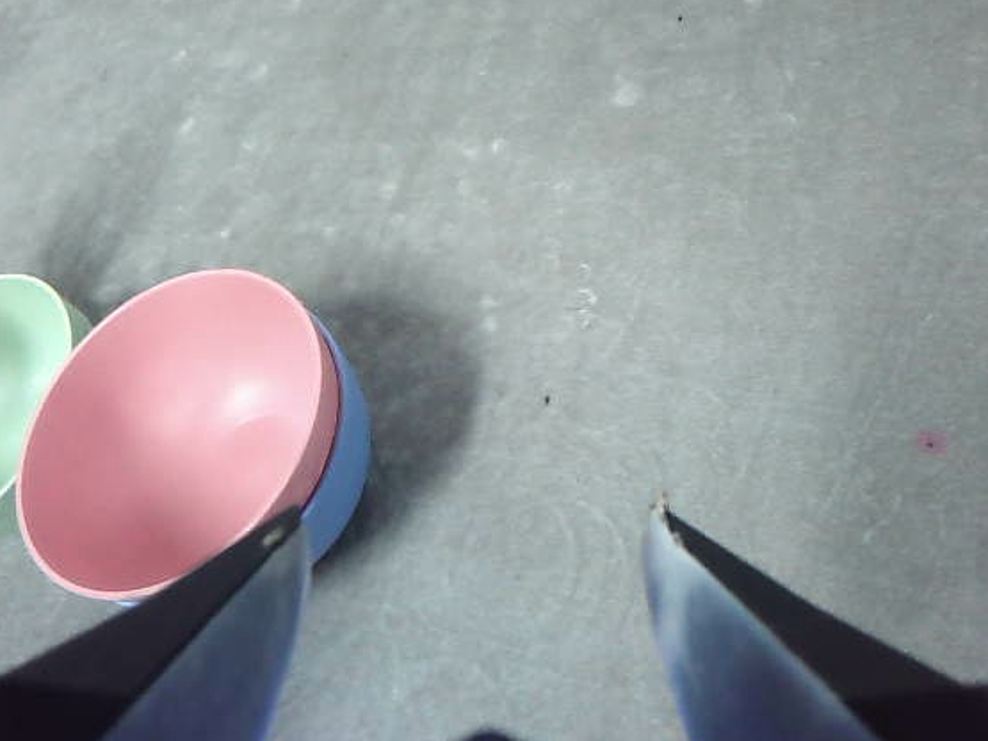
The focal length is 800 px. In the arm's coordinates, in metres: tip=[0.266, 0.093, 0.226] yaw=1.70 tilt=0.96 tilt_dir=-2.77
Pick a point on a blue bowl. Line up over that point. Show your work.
Blue bowl: at (326, 515)
Spot straight below the gripper: (652, 717)
Gap right in the image ≈ -0.110 m
Gap up in the image ≈ 0.068 m
Image right, in the arm's axes = (cos(yaw), sin(yaw)) = (cos(1.70), sin(1.70)) = (-0.129, 0.992)
Image up, in the arm's axes = (-sin(yaw), cos(yaw)) = (-0.992, -0.129)
Move = gap right × image right + gap up × image up = -0.110 × (-0.129, 0.992) + 0.068 × (-0.992, -0.129) = (-0.053, -0.118) m
New position = tip + move = (0.266, 0.093) + (-0.053, -0.118) = (0.213, -0.025) m
Length of the move = √((-0.053)² + (-0.118)²) = 0.129 m
Lined up to begin with (within 0.02 m)? 0.129 ≥ 0.02, so no
